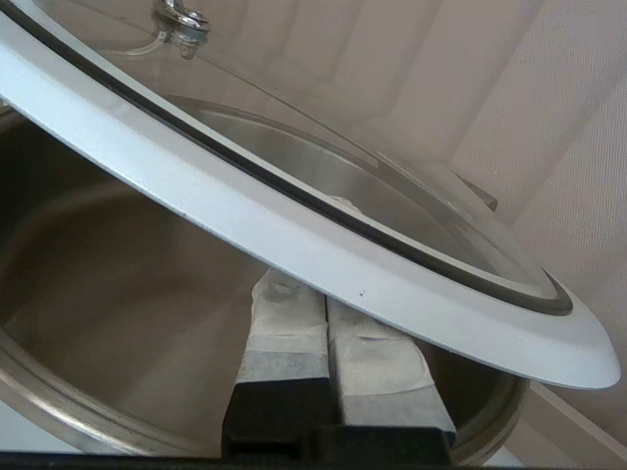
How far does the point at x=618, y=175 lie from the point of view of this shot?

It's roughly 12.8 inches from the lens.

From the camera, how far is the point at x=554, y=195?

13.8 inches, roughly.

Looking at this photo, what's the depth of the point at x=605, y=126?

I'd estimate 12.8 inches.

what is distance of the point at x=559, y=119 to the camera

The camera is 13.4 inches from the point at x=559, y=119.

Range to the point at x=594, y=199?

About 13.1 inches from the camera.

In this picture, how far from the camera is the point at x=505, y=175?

Estimated at 14.5 inches.

